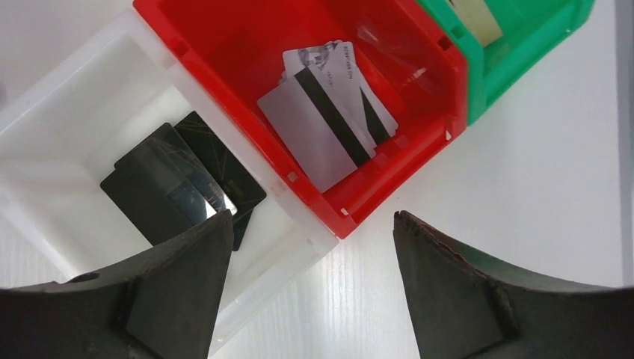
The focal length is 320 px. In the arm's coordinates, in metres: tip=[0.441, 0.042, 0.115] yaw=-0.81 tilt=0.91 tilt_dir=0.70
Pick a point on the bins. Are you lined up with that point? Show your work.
Bins: pixel (312, 216)
Spot straight below the gripper: (308, 212)
Error right in the image ≈ 0.004 m
Error up in the image ≈ -0.003 m
Image right, in the arm's axes = (cos(yaw), sin(yaw)) = (cos(-0.81), sin(-0.81)) = (0.689, -0.724)
Image up, in the arm's axes = (-sin(yaw), cos(yaw)) = (0.724, 0.689)
Move = error right × image right + error up × image up = 0.004 × (0.689, -0.724) + (-0.003) × (0.724, 0.689) = (0.001, -0.005) m
Target = tip + move = (0.441, 0.042) + (0.001, -0.005) = (0.442, 0.037) m
Length of the move = √(0.001² + (-0.005)²) = 0.005 m
Lined up (within 0.02 m)? 0.005 < 0.02, so yes
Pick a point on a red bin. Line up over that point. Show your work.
Red bin: pixel (223, 45)
Spot straight below the gripper: (308, 212)
Error right in the image ≈ -0.059 m
Error up in the image ≈ 0.120 m
Image right, in the arm's axes = (cos(yaw), sin(yaw)) = (cos(-0.81), sin(-0.81)) = (0.689, -0.724)
Image up, in the arm's axes = (-sin(yaw), cos(yaw)) = (0.724, 0.689)
Move = error right × image right + error up × image up = -0.059 × (0.689, -0.724) + 0.120 × (0.724, 0.689) = (0.046, 0.125) m
Target = tip + move = (0.441, 0.042) + (0.046, 0.125) = (0.487, 0.167) m
Length of the move = √(0.046² + 0.125²) = 0.133 m
Lined up already (within 0.02 m)? 0.133 ≥ 0.02, so no
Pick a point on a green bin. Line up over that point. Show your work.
Green bin: pixel (523, 51)
Spot straight below the gripper: (308, 212)
Error right in the image ≈ 0.147 m
Error up in the image ≈ 0.104 m
Image right, in the arm's axes = (cos(yaw), sin(yaw)) = (cos(-0.81), sin(-0.81)) = (0.689, -0.724)
Image up, in the arm's axes = (-sin(yaw), cos(yaw)) = (0.724, 0.689)
Move = error right × image right + error up × image up = 0.147 × (0.689, -0.724) + 0.104 × (0.724, 0.689) = (0.177, -0.035) m
Target = tip + move = (0.441, 0.042) + (0.177, -0.035) = (0.618, 0.007) m
Length of the move = √(0.177² + (-0.035)²) = 0.180 m
Lined up already (within 0.02 m)? 0.180 ≥ 0.02, so no
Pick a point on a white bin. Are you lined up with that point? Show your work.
White bin: pixel (75, 97)
Spot straight below the gripper: (308, 212)
Error right in the image ≈ -0.130 m
Error up in the image ≈ 0.064 m
Image right, in the arm's axes = (cos(yaw), sin(yaw)) = (cos(-0.81), sin(-0.81)) = (0.689, -0.724)
Image up, in the arm's axes = (-sin(yaw), cos(yaw)) = (0.724, 0.689)
Move = error right × image right + error up × image up = -0.130 × (0.689, -0.724) + 0.064 × (0.724, 0.689) = (-0.043, 0.138) m
Target = tip + move = (0.441, 0.042) + (-0.043, 0.138) = (0.398, 0.180) m
Length of the move = √((-0.043)² + 0.138²) = 0.145 m
Lined up (within 0.02 m)? 0.145 ≥ 0.02, so no
